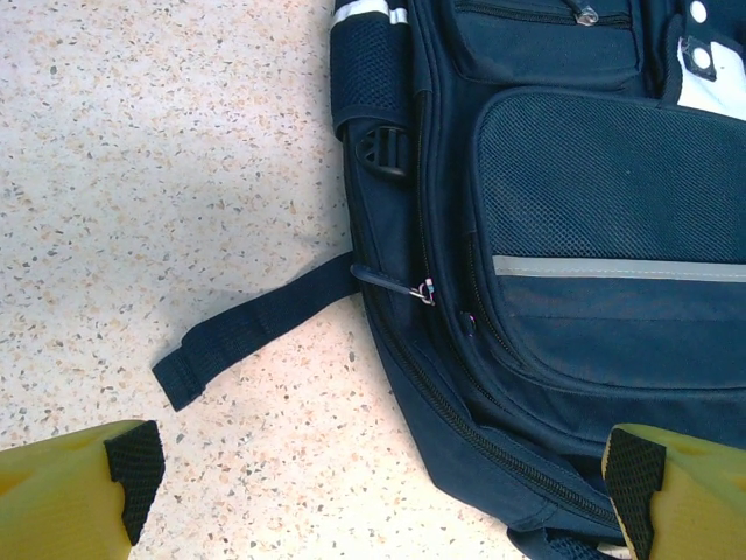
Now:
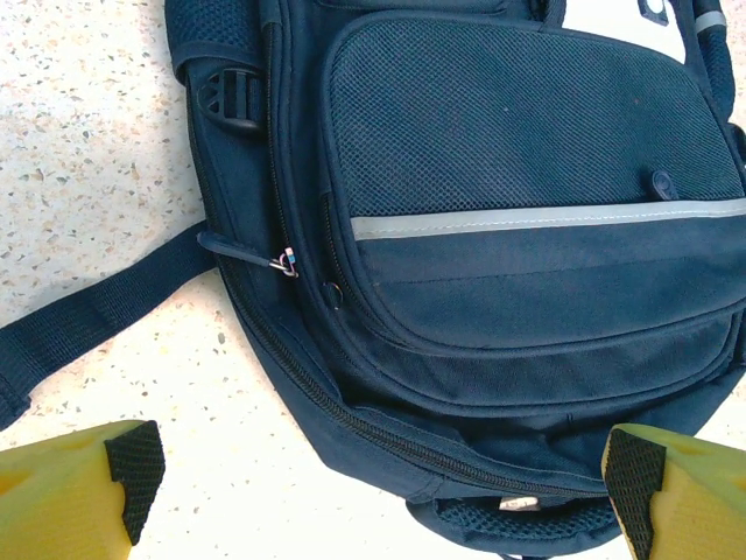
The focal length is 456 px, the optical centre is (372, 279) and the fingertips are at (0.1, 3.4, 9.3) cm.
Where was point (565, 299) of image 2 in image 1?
[685, 347]
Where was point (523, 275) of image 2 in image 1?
[645, 321]
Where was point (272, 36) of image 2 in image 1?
[424, 102]
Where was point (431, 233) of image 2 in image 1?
[561, 275]
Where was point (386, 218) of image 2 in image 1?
[521, 259]
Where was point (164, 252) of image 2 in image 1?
[313, 277]
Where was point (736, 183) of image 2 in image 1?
out of view
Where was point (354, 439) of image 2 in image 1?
[476, 457]
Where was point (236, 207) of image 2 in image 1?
[382, 242]
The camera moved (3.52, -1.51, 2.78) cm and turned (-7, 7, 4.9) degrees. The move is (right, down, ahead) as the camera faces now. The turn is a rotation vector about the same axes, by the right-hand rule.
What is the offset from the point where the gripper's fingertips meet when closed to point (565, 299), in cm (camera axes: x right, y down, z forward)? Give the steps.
In image 1: (685, 347)
Lens distortion: too large to triangulate
Depth by eye ≈ 20.2 cm
Right of the camera = (x − centre x) × depth ÷ focal length = (565 − 372) × 20.2 ÷ 456 = 8.5 cm
Down from the camera = (y − centre y) × depth ÷ focal length = (299 − 279) × 20.2 ÷ 456 = 0.9 cm
From the fingertips = (right, down, depth) − fingertips = (8.5, 0.9, 20.2) − (0.1, 3.4, 9.3) = (8.4, -2.5, 10.9) cm
Between the fingers? no
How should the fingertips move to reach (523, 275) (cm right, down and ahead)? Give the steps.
In image 1: (645, 321)
Lens distortion: small
With the camera's turn undone = (645, 321) rotated by (7, -7, -4.9) degrees = (574, 245)
Shift in x = 574 − 523 = 51 px
Pixels from centre = 574 − 372 = 202 px
Depth = (focal length × move right − pixels from centre × move ahead) ÷ shift = (456 × 3.52 − 202 × 2.78) ÷ 51 = (1605.12 − 561.56) ÷ 51 = 1043.56 ÷ 51 = 20.5 cm
Right of the camera = (x − centre x) × depth ÷ focal length = (523 − 372) × 20.5 ÷ 456 = 6.8 cm
Down from the camera = (y − centre y) × depth ÷ focal length = (275 − 279) × 20.5 ÷ 456 = -0.2 cm
From the fingertips = (right, down, depth) − fingertips = (6.8, -0.2, 20.5) − (0.1, 3.4, 9.3) = (6.7, -3.6, 11.2) cm
Between the fingers? no
